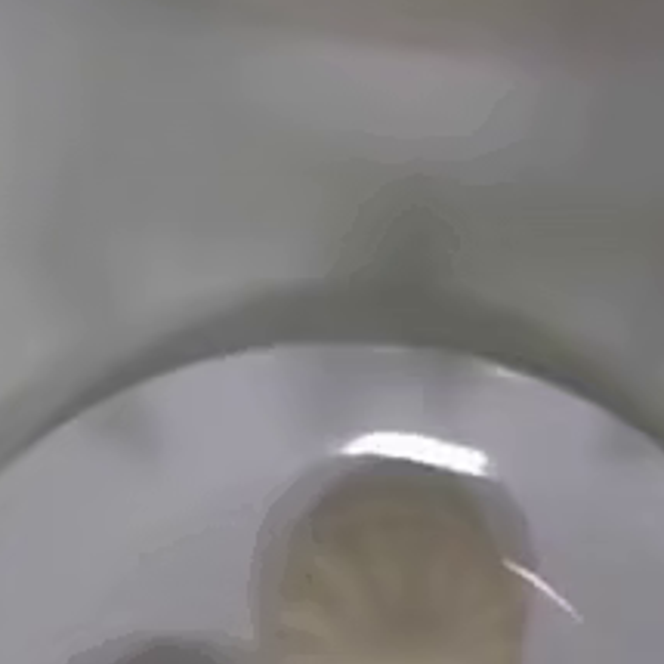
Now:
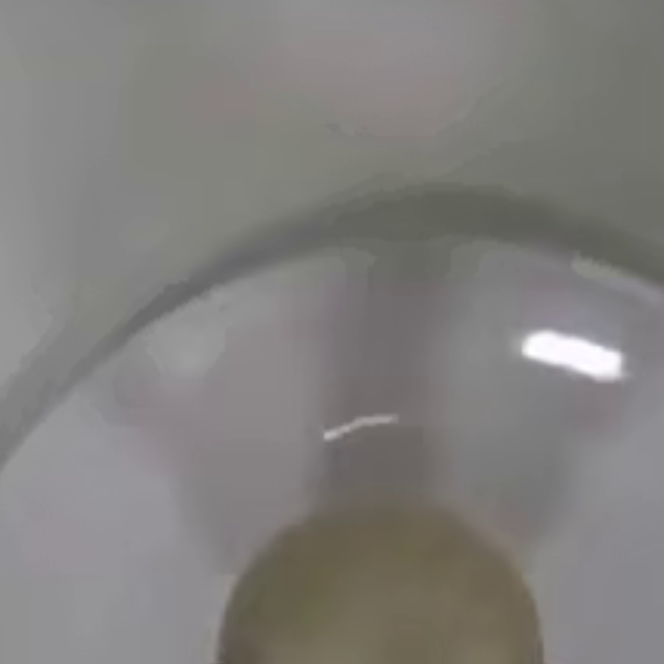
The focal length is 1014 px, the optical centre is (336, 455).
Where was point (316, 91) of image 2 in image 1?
[243, 194]
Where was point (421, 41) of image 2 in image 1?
[348, 148]
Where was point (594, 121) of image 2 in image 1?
[517, 229]
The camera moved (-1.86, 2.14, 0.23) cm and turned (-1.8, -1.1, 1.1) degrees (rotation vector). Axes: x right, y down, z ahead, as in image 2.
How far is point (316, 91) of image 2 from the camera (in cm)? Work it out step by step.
Same point in image 1: (243, 194)
Lens distortion: small
Corrected for the turn = (243, 194) rotated by (1.8, 1.1, -1.1) degrees = (257, 162)
Parallax in y = 162 - 91 = 71 px
Pixels from centre = 162 - 455 = -293 px
Depth = (focal length * move down - pixels from centre * move ahead) / parallax = (1014 * 2.14 - (-293) * 0.23) / 71 = (2169.96 - (-67.39)) / 71 = 2237.35 / 71 = 31.5 cm
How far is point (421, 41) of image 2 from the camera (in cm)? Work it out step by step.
Same point in image 1: (348, 148)
Lens distortion: small
Corrected for the turn = (348, 148) rotated by (1.8, 1.1, -1.1) degrees = (361, 112)
Parallax in y = 112 - 41 = 71 px
Pixels from centre = 112 - 455 = -343 px
Depth = (focal length * move down - pixels from centre * move ahead) / parallax = (1014 * 2.14 - (-343) * 0.23) / 71 = (2169.96 - (-78.89)) / 71 = 2248.85 / 71 = 31.7 cm
